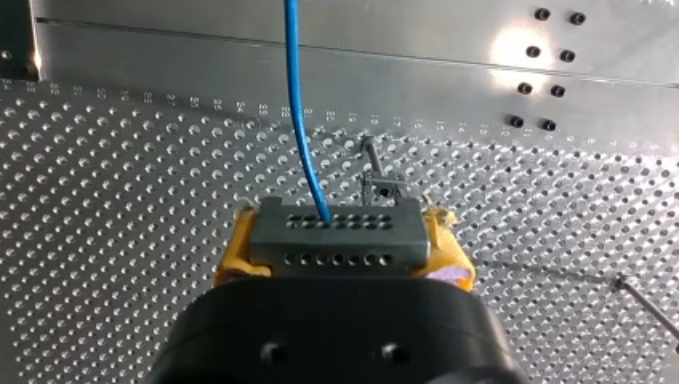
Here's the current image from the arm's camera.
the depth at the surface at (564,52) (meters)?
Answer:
About 0.411 m
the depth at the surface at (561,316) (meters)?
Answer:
About 0.513 m
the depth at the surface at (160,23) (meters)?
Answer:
About 0.399 m
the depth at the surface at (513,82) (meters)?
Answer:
About 0.421 m
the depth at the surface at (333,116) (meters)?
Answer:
About 0.430 m
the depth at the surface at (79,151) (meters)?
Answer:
About 0.438 m
